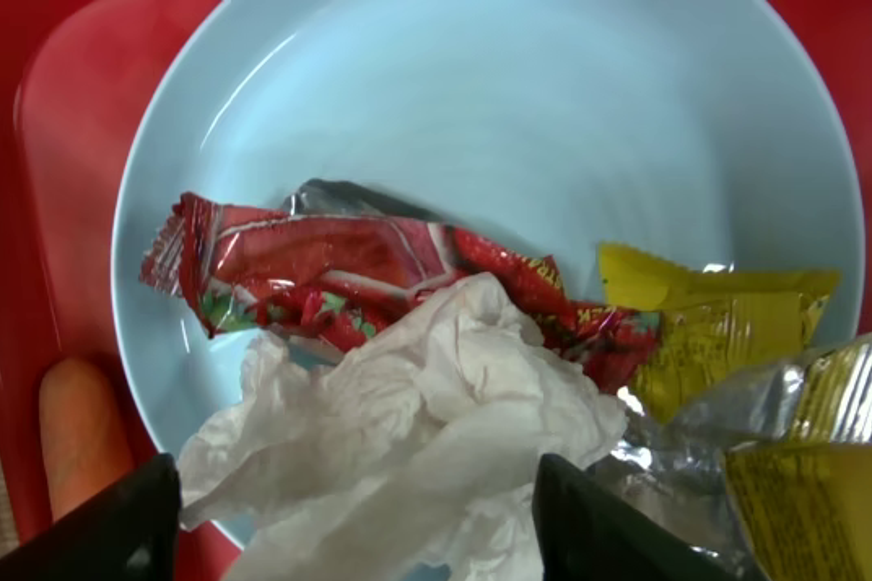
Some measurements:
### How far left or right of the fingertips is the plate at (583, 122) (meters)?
right by 0.061

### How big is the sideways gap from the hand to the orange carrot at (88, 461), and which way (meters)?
left by 0.071

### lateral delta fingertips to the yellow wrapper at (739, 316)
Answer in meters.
right by 0.092

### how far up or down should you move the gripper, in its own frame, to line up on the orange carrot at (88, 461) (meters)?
down by 0.028

